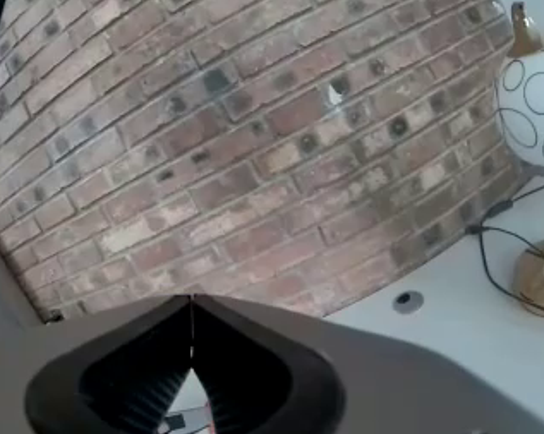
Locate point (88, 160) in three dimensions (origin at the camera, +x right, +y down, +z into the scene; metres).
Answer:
(-0.344, -0.100, 0.403)

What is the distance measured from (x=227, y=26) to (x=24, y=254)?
0.678 meters

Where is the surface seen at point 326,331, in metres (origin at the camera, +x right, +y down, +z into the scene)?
(0.019, 0.038, 0.089)

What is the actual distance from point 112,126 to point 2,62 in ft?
1.110

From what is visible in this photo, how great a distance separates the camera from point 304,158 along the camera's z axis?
0.460 m

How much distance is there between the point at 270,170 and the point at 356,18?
31.9cm

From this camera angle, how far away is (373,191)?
496 mm

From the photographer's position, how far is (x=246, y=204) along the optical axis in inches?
18.54

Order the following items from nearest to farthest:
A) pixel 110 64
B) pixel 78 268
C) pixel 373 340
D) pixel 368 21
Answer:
pixel 373 340 → pixel 110 64 → pixel 368 21 → pixel 78 268

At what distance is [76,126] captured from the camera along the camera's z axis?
14.90 inches

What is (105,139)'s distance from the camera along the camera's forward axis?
39.7cm

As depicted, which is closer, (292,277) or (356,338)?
(356,338)

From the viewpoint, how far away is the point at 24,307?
45.2 centimetres

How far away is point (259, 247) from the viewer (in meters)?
0.500

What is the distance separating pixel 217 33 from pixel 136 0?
6.73 inches

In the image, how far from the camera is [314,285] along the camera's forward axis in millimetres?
540

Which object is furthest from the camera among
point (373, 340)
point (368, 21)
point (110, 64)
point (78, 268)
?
point (78, 268)

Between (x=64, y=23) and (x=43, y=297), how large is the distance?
65.2 centimetres

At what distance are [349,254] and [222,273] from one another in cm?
24.6

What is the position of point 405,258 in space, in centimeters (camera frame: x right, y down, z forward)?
(27.7, 8.8, 55.1)

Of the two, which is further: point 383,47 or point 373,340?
point 383,47

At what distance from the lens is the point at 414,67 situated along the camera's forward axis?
0.438m

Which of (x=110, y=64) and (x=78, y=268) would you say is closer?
(x=110, y=64)
